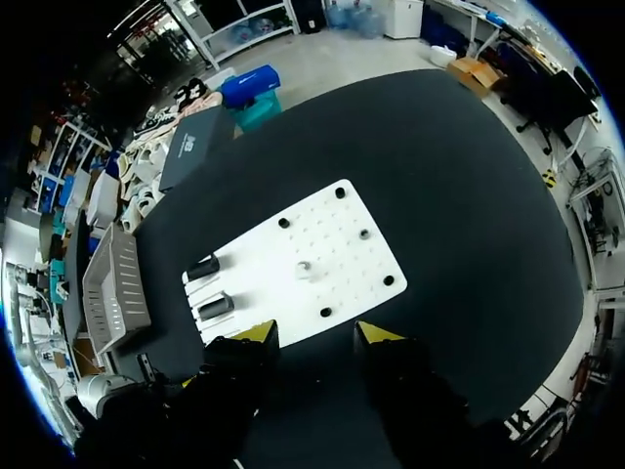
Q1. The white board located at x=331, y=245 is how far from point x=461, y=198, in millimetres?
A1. About 195 millimetres

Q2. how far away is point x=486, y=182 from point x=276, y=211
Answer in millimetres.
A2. About 323 millimetres

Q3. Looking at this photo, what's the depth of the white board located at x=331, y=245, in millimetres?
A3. About 246 millimetres

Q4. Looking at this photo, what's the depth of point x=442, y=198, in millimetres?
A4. About 235 millimetres

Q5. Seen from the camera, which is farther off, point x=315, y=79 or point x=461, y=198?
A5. Point x=315, y=79

